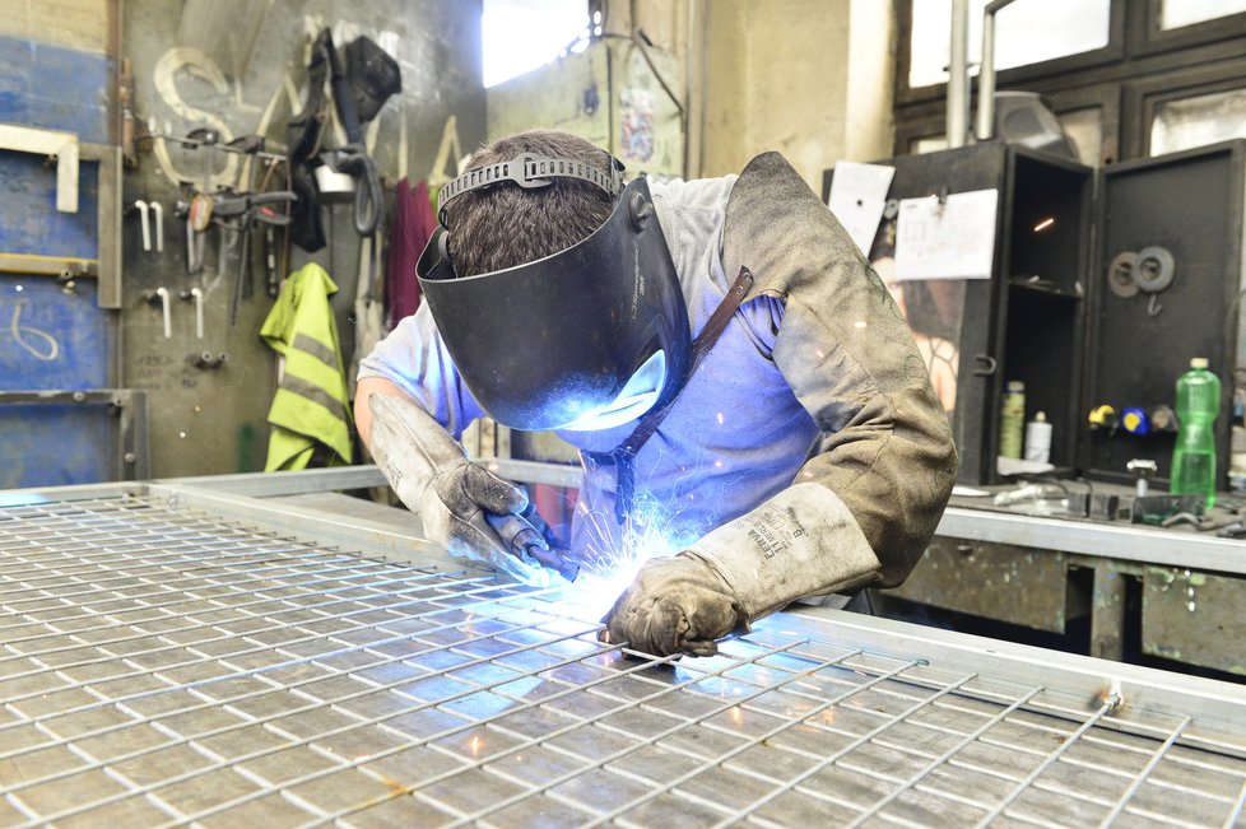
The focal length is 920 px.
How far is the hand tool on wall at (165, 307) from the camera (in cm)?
399.2
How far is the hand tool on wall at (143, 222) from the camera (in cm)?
387.7
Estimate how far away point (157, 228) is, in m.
3.93
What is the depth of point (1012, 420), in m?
2.98
